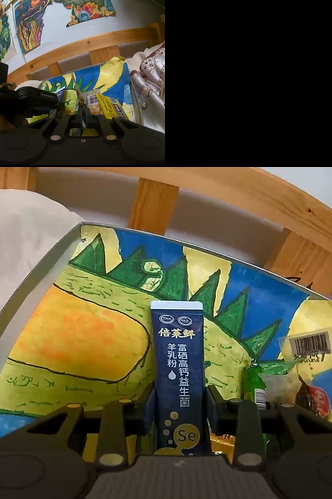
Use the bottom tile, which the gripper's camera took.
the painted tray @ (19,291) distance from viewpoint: 6.8 in.
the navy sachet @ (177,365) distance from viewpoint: 5.3 in.
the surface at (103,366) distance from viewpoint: 7.2 in.
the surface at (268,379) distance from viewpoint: 6.9 in.
